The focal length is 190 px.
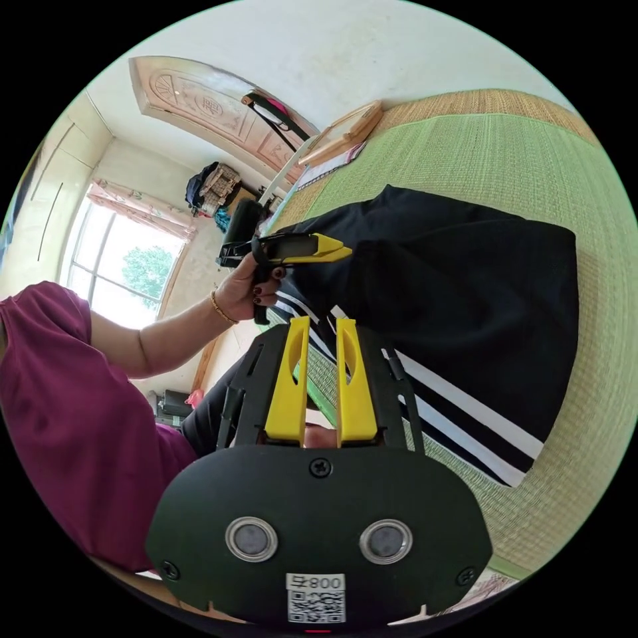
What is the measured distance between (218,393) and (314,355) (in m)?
0.308

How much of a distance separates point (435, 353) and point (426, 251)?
0.146 m

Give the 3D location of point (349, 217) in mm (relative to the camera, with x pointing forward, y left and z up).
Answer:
(391, -64, 244)

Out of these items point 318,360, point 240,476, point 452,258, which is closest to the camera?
point 240,476

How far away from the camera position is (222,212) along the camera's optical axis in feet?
6.567

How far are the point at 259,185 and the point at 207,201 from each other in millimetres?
705

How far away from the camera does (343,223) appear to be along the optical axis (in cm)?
40.1

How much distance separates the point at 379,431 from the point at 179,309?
376.5cm

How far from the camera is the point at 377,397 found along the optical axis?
0.232 feet

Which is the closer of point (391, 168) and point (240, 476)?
point (240, 476)

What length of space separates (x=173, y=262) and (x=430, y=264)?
368.3 cm

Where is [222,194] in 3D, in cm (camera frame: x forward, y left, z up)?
(176.2, 121.5, 156.3)

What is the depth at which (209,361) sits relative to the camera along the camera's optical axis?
3.338 m

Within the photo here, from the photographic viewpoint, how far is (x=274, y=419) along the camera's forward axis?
0.063m

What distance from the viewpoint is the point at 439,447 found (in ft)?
0.490

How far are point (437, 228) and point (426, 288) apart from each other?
10.3 cm

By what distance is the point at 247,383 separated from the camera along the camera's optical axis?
0.244 feet

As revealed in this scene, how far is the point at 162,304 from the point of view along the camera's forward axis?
260.6 centimetres

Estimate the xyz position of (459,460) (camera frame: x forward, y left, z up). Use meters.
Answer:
(0.128, -0.142, -0.142)

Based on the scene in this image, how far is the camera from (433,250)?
22.5 centimetres

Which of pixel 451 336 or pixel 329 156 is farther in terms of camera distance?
pixel 329 156

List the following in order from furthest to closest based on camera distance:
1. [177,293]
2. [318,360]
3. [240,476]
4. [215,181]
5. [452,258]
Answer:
1. [177,293]
2. [215,181]
3. [318,360]
4. [452,258]
5. [240,476]

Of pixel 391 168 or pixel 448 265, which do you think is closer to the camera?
pixel 448 265
